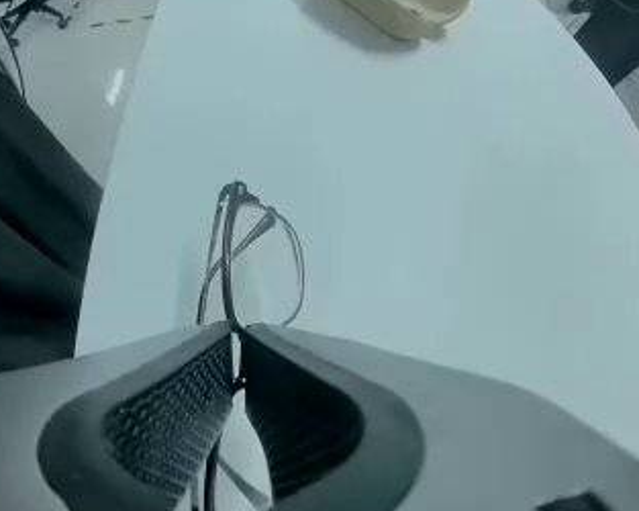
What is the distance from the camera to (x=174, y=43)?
22.9cm

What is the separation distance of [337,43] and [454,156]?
155 millimetres

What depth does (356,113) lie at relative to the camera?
0.236 metres

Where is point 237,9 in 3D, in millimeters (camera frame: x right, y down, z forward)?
(-78, -266, 258)

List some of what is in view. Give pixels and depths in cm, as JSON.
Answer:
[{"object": "table", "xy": [435, 178], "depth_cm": 23.0}]

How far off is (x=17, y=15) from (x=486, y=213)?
2.624 metres

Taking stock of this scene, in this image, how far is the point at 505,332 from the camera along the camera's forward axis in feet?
0.674

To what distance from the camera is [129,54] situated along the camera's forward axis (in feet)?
3.729

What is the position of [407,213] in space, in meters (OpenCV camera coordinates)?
(0.061, -0.027, 0.218)

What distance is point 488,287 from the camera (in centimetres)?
21.2

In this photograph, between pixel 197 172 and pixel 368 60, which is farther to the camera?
pixel 368 60

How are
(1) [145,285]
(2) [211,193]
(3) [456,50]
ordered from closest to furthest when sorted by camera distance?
(1) [145,285] → (2) [211,193] → (3) [456,50]

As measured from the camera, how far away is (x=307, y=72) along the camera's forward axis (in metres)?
0.242

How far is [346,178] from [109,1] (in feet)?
7.446

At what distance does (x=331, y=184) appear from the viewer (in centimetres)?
21.4

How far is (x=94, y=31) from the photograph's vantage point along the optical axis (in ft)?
3.734

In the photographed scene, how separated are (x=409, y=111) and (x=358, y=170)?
0.082 metres

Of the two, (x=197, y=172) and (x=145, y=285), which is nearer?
(x=145, y=285)
